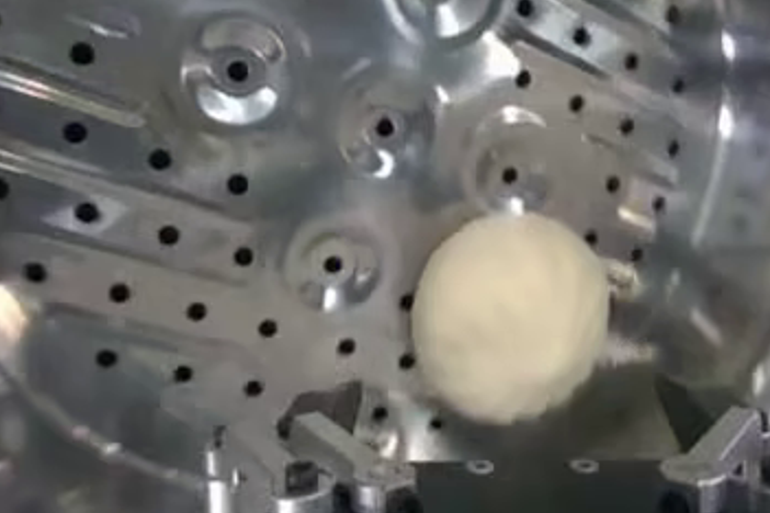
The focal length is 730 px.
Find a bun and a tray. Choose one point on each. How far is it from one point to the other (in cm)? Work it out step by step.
Bun: pixel (514, 316), depth ≈ 23.9 cm
Tray: pixel (216, 75), depth ≈ 22.1 cm
Difference in the image plane ≈ 11.9 cm
Depth difference = 23.9 - 22.1 = 1.8 cm
Distance = √(difference in the image plane² + depth difference²) = √(11.9² + 1.8²) = 12.0 cm
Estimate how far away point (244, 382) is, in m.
0.25
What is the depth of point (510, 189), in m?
0.27
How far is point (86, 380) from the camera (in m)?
0.23
